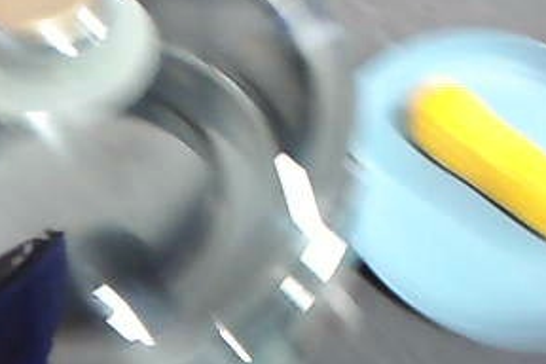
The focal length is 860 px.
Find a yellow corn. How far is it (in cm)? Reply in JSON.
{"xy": [455, 127], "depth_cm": 48.2}
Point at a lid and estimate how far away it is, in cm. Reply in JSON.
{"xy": [14, 59], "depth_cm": 30.1}
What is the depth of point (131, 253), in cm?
42.1
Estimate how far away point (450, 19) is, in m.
0.57
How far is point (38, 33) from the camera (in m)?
0.29
